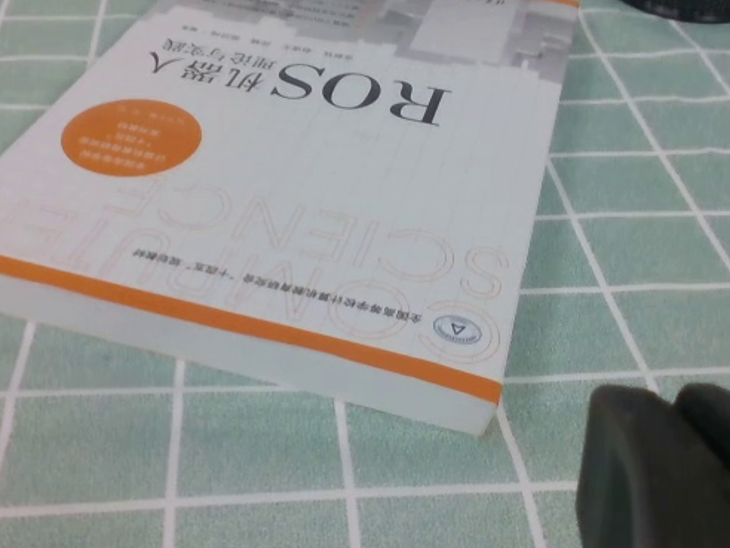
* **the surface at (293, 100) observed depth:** 36 cm
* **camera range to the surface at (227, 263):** 29 cm
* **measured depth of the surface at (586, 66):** 43 cm
